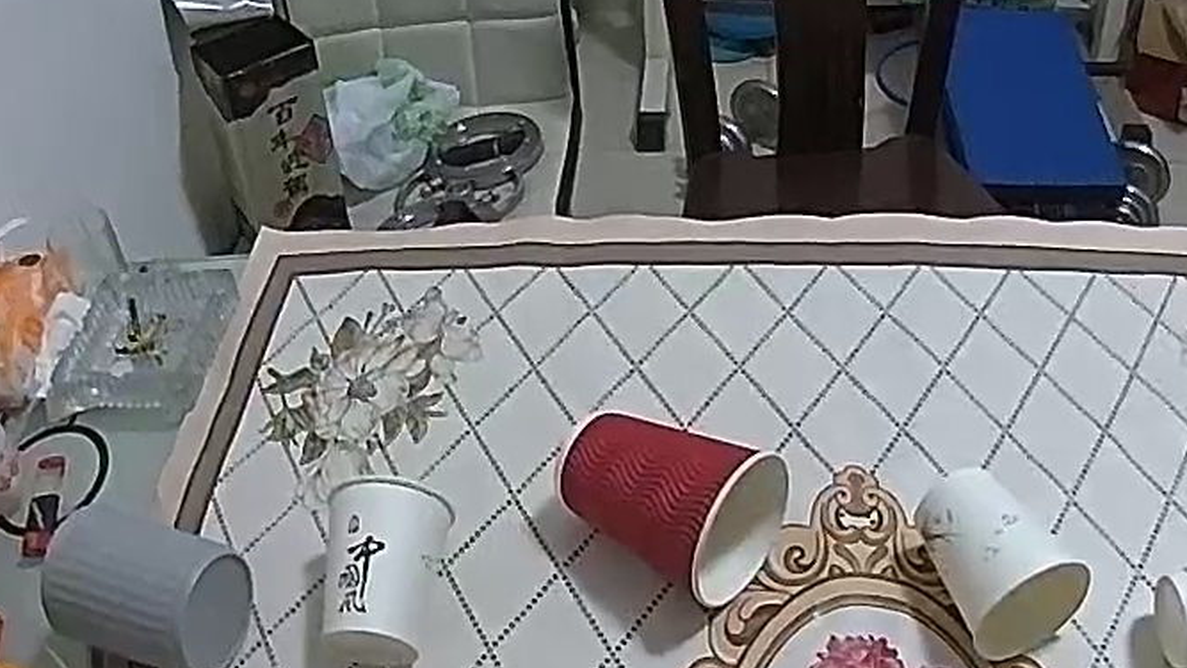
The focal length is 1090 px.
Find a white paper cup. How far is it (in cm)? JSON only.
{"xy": [1013, 581], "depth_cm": 52.9}
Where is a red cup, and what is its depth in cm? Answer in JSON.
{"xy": [696, 508], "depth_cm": 56.4}
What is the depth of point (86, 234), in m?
0.816
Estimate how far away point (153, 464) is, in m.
0.725
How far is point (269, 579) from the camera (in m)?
0.649
